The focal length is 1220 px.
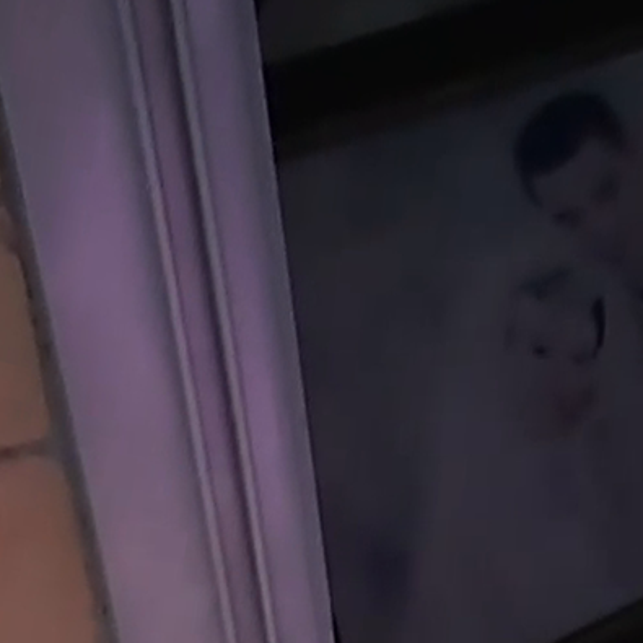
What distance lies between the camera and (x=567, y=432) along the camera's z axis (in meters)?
0.87

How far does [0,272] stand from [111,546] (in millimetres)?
286

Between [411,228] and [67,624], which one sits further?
[411,228]

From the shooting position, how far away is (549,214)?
862 millimetres

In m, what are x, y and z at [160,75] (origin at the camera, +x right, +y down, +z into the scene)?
(-0.054, -0.082, 0.421)

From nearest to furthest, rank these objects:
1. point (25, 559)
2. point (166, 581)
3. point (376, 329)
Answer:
point (25, 559) → point (166, 581) → point (376, 329)

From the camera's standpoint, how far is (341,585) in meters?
0.83

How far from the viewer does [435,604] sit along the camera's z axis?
851 mm

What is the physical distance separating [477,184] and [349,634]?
1.056 ft

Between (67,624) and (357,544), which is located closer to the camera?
(67,624)

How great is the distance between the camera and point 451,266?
2.722 feet

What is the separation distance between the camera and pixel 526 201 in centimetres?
85.4

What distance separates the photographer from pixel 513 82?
843 millimetres

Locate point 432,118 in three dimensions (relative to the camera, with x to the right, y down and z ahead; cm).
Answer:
(7.5, -13.7, 83.3)

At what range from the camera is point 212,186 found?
1.495 ft

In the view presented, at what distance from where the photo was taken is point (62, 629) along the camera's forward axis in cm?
47.5

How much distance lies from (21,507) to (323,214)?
0.40 meters

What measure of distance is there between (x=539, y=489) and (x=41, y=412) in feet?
1.66

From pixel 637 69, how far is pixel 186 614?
0.48 meters

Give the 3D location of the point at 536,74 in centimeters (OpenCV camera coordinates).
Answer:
(14.7, -16.9, 84.5)

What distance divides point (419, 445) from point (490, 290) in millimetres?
117

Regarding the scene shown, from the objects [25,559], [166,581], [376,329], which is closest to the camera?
[25,559]

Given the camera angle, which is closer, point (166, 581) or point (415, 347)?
point (166, 581)
